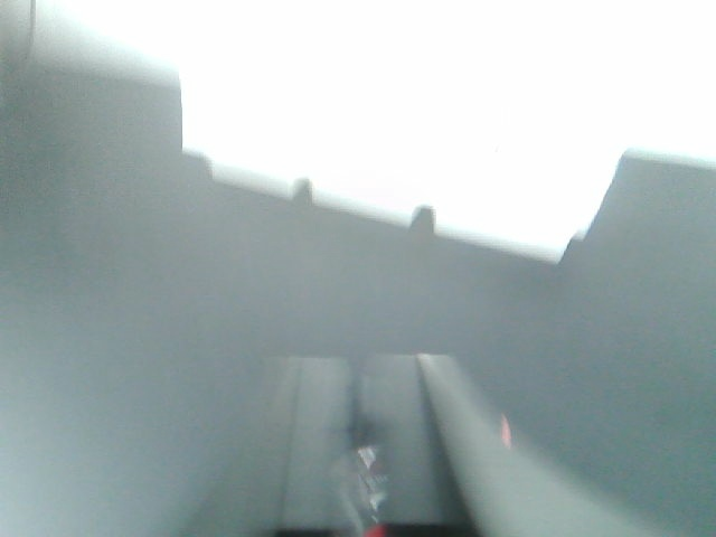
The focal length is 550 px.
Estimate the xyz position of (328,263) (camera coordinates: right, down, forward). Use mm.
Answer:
(-28, 12, 522)

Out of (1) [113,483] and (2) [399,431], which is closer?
(2) [399,431]

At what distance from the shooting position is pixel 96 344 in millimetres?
467

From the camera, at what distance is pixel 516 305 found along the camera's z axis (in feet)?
1.501

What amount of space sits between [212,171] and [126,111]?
252mm

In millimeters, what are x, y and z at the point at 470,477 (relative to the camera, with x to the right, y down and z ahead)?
(15, 31, 76)

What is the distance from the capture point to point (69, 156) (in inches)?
28.96

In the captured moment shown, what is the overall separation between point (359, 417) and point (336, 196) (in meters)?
0.507

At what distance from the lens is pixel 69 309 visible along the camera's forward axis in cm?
50.8

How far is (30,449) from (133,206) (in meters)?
0.311

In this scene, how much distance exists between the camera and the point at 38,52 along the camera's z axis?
3.187ft

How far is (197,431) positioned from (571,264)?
335 mm

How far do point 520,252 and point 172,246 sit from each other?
0.344 metres

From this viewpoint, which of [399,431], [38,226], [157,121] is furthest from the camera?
[157,121]

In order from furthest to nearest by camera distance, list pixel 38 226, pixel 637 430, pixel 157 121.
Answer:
pixel 157 121, pixel 38 226, pixel 637 430

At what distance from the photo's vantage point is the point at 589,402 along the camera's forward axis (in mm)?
387

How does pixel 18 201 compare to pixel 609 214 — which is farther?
pixel 18 201

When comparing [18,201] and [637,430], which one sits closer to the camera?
[637,430]

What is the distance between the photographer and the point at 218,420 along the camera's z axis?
401 mm

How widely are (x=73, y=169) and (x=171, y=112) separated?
0.168 m

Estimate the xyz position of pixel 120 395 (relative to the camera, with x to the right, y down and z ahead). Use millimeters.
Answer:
(-179, 109, 421)

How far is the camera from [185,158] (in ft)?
2.316

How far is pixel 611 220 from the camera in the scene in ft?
1.730
